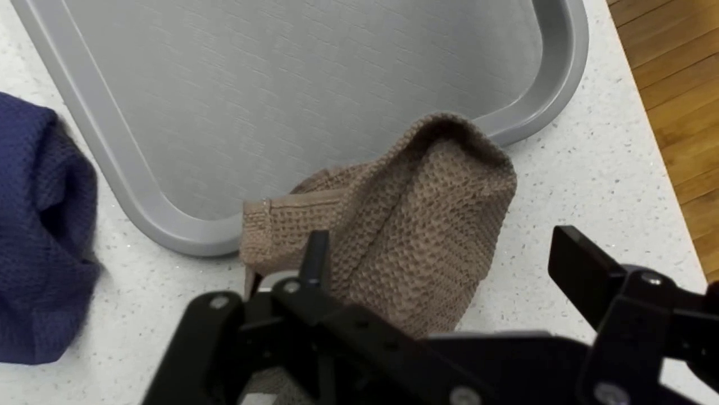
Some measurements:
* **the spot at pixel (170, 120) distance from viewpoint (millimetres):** 265
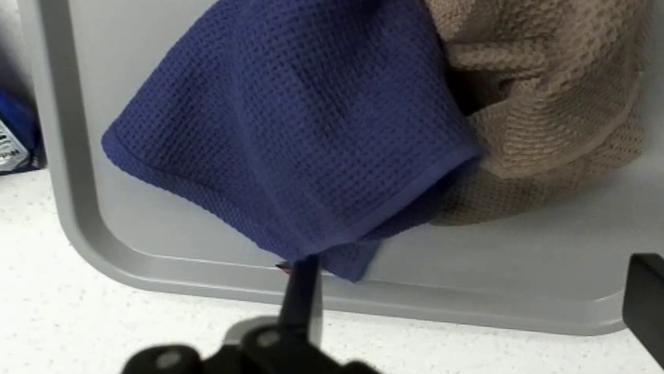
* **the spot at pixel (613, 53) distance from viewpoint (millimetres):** 257
